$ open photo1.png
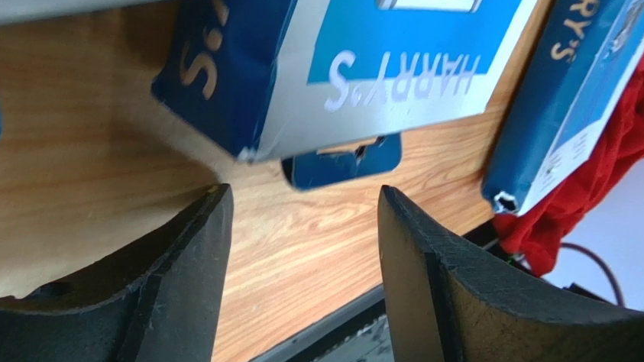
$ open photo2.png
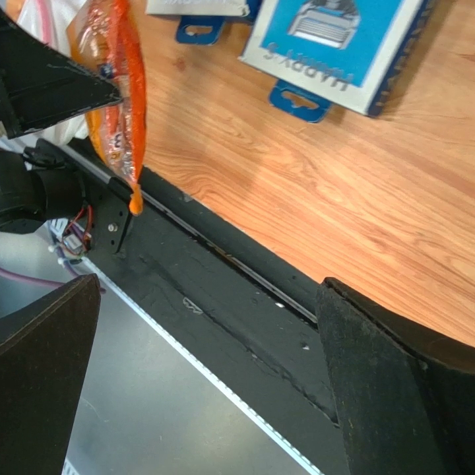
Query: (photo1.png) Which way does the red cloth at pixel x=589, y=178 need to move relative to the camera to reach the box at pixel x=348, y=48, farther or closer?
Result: closer
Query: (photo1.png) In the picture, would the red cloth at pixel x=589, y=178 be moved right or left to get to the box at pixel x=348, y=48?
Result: left
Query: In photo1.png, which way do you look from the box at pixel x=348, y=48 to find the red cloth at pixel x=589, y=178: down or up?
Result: down
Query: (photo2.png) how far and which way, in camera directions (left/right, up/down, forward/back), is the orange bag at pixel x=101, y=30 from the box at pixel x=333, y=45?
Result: 16.3 centimetres to the left, 0.7 centimetres up, 0.7 centimetres back
